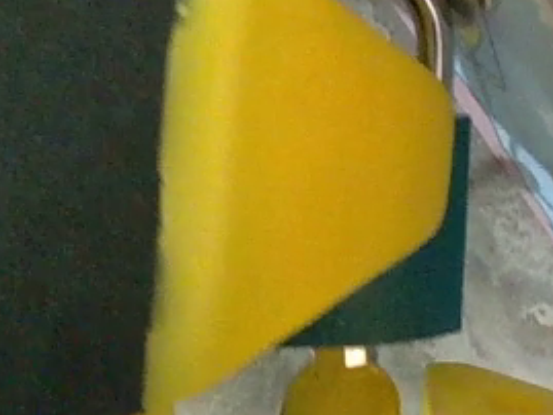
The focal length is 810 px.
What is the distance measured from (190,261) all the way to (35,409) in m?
0.01

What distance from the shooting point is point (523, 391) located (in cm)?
8.5

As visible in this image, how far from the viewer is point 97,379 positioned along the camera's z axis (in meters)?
0.06

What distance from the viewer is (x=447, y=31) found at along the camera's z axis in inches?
3.51

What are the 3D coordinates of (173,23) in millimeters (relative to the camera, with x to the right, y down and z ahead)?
(-7, -12, 53)

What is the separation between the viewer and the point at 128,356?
0.06 m

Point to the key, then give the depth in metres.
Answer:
[340,403], 0.092 metres

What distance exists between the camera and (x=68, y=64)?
49 mm

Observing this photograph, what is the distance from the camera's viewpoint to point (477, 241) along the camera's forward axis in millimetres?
129

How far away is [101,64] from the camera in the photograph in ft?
0.17

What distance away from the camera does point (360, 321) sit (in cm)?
8.9

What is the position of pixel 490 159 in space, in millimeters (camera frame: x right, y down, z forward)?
(34, -8, 129)

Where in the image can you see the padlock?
(422, 274)
